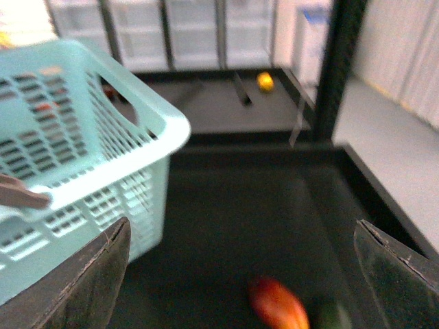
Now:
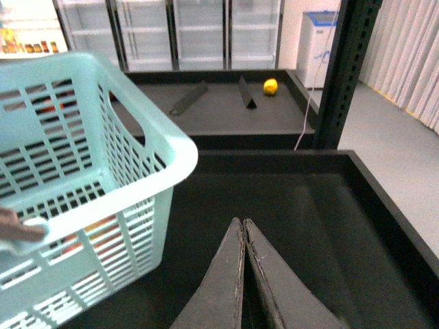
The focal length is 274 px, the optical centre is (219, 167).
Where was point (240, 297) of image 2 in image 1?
on the gripper
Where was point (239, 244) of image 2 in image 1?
on the gripper
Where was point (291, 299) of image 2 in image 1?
on the gripper
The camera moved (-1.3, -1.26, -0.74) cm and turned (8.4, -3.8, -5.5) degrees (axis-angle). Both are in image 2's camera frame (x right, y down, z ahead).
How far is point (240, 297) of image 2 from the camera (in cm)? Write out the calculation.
Same point in image 1: it moves with the camera, so can't triangulate
Depth by eye ≈ 6.5 cm
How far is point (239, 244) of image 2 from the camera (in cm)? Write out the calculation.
Same point in image 1: it moves with the camera, so can't triangulate
Depth by eye ≈ 8.1 cm
